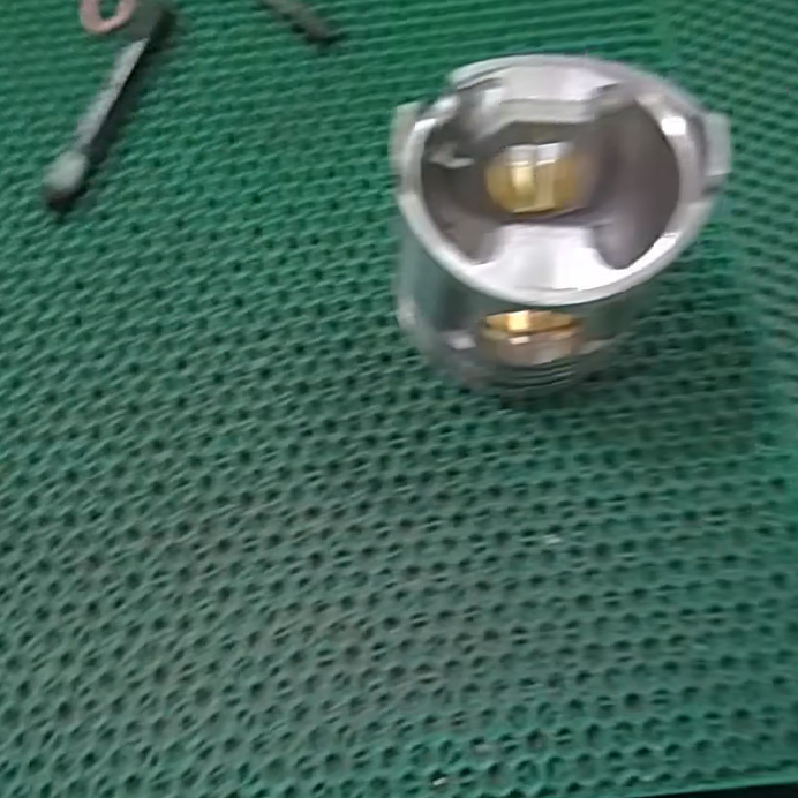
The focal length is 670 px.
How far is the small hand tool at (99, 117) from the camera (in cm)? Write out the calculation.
Opposite edges: (168, 2), (49, 209)
True size parallel to the image plane ≈ 13.0 cm
Size in pixels = sqrt((168 - 49)^2 + (209 - 2)^2) = 239 px
Depth = focal length * true size / size in pixels = 670 * 13.0 / 239 = 36.4 cm
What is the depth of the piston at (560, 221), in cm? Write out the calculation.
Opposite edges: (391, 166), (730, 166)
True size parallel to the image plane ≈ 14.5 cm
Size in pixels = 730 - 391 = 339 px
Depth = focal length * true size / size in pixels = 670 * 14.5 / 339 = 28.7 cm
